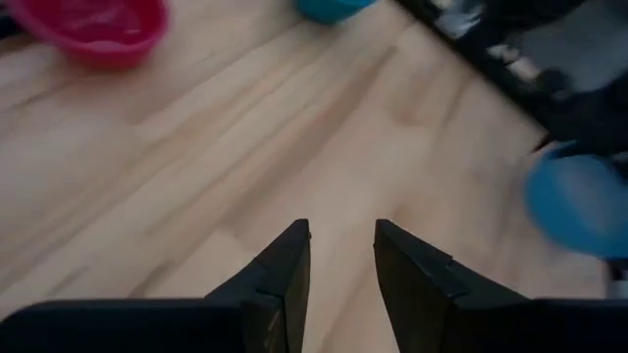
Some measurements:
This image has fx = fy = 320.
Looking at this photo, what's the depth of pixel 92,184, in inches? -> 10.0 inches.
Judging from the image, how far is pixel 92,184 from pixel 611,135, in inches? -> 21.7 inches.
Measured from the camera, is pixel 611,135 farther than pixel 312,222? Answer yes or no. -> Yes.
